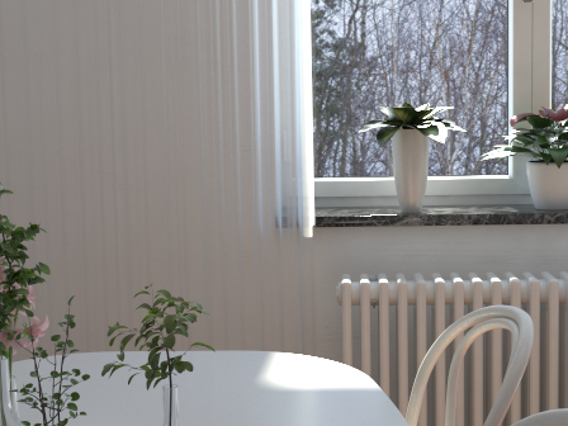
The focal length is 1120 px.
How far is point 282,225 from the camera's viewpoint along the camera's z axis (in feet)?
10.2

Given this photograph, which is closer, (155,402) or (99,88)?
(155,402)

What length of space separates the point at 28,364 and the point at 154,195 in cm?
104

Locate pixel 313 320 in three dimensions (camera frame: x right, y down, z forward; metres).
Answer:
(0.08, 0.30, 3.13)

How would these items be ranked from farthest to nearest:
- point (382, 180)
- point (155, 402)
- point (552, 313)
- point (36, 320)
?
1. point (382, 180)
2. point (552, 313)
3. point (155, 402)
4. point (36, 320)

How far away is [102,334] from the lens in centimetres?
319

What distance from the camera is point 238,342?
3171 millimetres

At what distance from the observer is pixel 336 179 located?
3397mm

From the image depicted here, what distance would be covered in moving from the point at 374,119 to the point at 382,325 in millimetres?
602

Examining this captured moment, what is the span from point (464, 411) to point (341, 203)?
711 millimetres

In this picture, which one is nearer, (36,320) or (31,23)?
(36,320)

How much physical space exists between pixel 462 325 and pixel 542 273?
45.8 inches

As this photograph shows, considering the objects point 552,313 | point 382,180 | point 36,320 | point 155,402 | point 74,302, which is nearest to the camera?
point 36,320

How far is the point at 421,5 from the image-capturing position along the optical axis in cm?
336

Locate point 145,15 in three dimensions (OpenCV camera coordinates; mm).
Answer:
(-379, -538, 3059)

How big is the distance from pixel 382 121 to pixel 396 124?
0.05 m

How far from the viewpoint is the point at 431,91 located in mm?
3386

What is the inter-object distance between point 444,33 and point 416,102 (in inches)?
8.6

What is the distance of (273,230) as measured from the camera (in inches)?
123

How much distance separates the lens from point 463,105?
3.39 meters

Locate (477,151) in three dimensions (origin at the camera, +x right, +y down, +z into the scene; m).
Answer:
(0.58, -0.19, 3.40)

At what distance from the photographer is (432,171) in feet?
11.2

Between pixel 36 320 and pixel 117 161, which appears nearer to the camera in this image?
pixel 36 320
